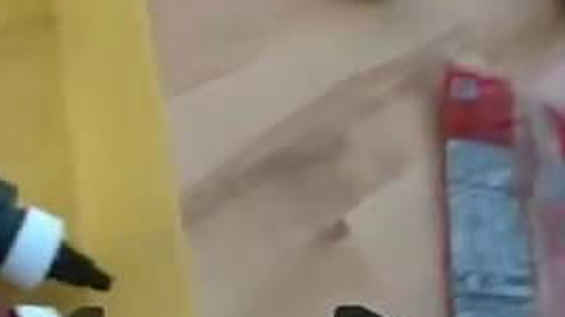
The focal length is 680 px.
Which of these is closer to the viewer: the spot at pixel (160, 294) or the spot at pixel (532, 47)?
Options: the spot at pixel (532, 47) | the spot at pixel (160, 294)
the spot at pixel (160, 294)
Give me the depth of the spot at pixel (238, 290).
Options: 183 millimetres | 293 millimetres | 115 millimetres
293 millimetres
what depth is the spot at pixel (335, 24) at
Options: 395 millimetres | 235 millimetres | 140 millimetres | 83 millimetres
395 millimetres
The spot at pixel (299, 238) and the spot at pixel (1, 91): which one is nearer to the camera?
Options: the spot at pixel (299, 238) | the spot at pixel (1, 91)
the spot at pixel (1, 91)
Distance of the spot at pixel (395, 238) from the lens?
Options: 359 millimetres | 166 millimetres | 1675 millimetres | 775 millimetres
359 millimetres
